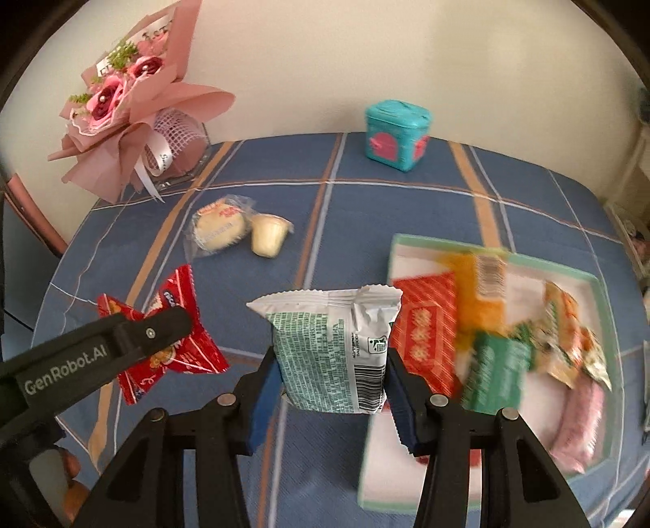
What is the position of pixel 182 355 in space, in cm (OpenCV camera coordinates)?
(-8.8, 4.2, 12.7)

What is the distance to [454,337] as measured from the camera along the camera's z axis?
171 mm

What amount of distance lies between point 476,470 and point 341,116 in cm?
52.5

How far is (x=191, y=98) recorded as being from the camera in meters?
0.214

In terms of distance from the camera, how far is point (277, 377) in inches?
4.10

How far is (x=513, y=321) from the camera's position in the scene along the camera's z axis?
0.200m

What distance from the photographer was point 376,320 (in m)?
0.098

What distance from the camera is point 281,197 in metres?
0.309

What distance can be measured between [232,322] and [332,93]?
1.291 feet

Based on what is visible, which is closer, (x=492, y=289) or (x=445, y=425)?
(x=445, y=425)

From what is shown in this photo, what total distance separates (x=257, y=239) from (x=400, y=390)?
0.214 meters

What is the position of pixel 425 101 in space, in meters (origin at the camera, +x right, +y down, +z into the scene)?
(0.166, -0.316, 0.319)

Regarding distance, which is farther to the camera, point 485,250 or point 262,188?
point 262,188

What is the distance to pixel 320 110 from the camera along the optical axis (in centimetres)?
36.6

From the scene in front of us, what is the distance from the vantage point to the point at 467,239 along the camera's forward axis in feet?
0.830

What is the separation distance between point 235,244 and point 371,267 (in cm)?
16.0

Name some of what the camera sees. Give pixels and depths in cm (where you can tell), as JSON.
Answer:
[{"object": "teal-rimmed tray", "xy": [595, 280]}, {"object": "white-and-green foil packet", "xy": [331, 349], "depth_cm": 9.9}]

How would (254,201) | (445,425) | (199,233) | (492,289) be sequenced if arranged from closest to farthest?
(445,425) → (492,289) → (199,233) → (254,201)
